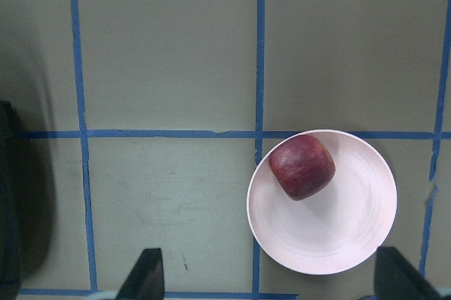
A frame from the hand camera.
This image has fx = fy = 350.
Swiping the dark red apple toward the gripper: left or right, from the camera's view?
Answer: left
Which side should I shove the dark red apple from, left or right, so it slides out of the frame across the more distant side edge?
Answer: right
